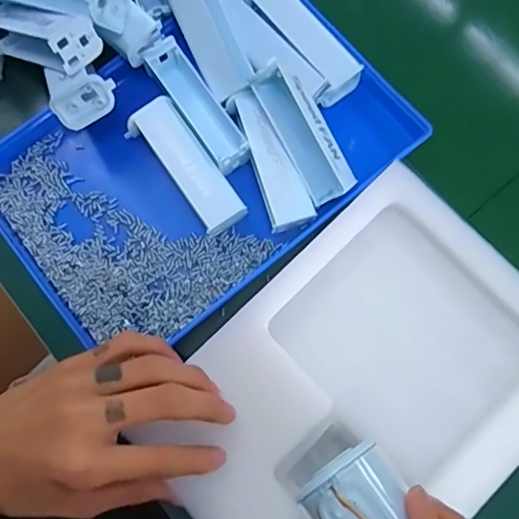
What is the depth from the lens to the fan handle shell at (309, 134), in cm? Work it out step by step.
Edge pixels: (267, 65), (340, 197)
Physical span across the view: about 10.3 cm
Span in pixels = sqrt((340 - 267)^2 + (197 - 65)^2) = 151 px
Focal length: about 530 px
Depth = focal length * physical span / span in pixels = 530 * 10.3 / 151 = 36.2 cm
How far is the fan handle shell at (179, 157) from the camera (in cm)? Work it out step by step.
Edge pixels: (142, 107), (228, 228)
Physical span across the view: about 10.6 cm
Span in pixels = sqrt((228 - 142)^2 + (228 - 107)^2) = 148 px
Depth = focal length * physical span / span in pixels = 530 * 10.6 / 148 = 38.0 cm
